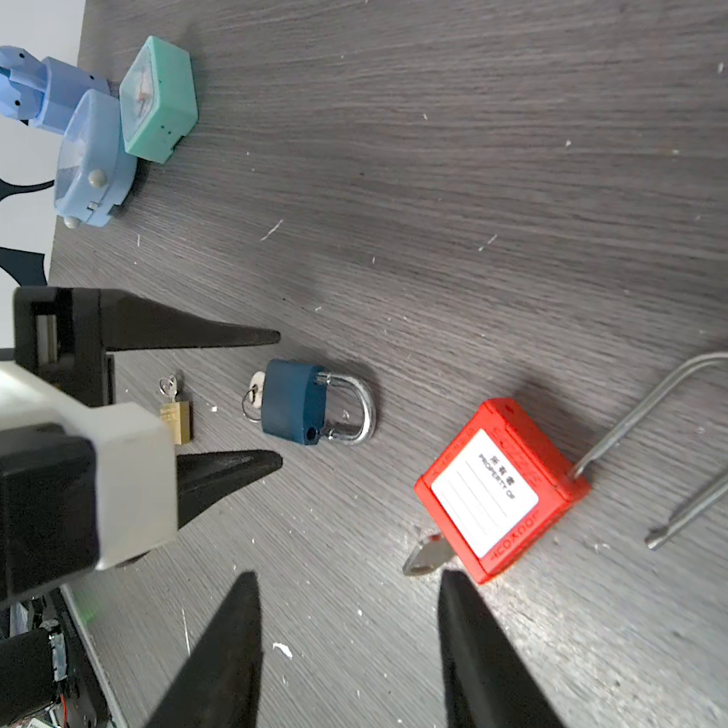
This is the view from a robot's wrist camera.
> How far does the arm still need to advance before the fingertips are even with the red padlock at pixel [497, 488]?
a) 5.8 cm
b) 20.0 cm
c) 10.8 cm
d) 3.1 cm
a
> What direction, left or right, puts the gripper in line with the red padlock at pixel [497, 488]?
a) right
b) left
a
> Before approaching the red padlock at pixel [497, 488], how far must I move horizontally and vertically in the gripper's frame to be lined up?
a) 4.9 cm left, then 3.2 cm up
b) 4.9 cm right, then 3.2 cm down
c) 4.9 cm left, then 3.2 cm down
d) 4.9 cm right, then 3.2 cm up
b
